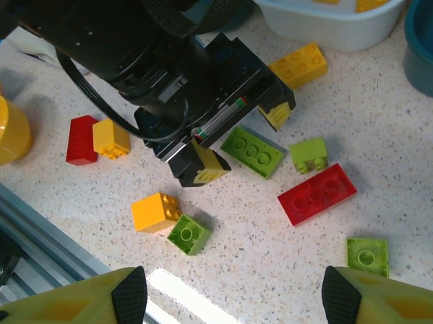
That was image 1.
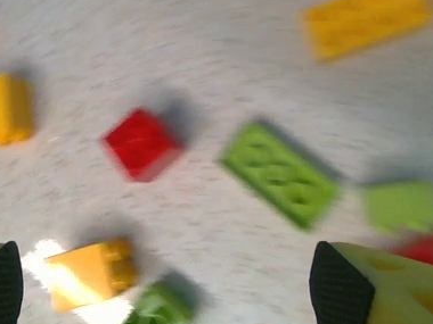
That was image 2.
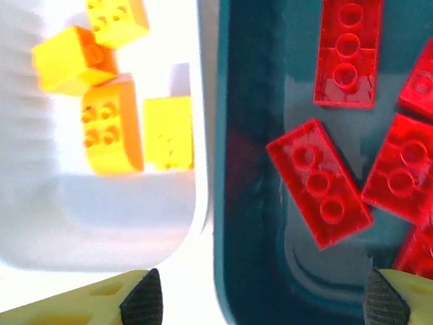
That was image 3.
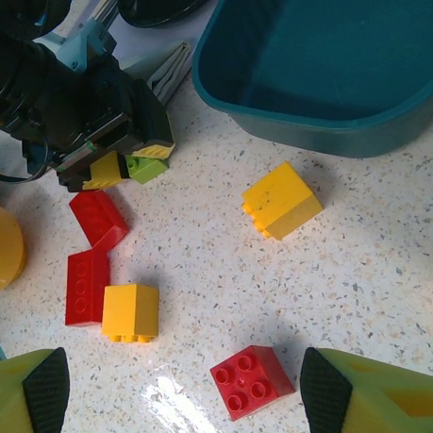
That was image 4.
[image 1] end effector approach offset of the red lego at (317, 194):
155 millimetres.
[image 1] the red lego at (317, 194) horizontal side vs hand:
Right.
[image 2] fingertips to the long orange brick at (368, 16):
Right 114 millimetres, up 5 millimetres, forward 173 millimetres.
